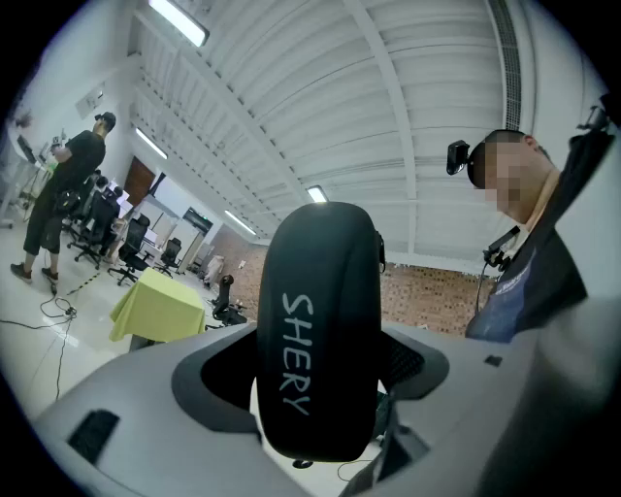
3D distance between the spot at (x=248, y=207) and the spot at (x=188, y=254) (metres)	3.22
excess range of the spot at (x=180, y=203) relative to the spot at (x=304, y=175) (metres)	4.50
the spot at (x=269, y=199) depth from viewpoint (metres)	3.17
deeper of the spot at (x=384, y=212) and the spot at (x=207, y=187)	spot at (x=207, y=187)
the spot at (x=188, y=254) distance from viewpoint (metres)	4.53
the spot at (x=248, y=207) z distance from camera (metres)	3.90
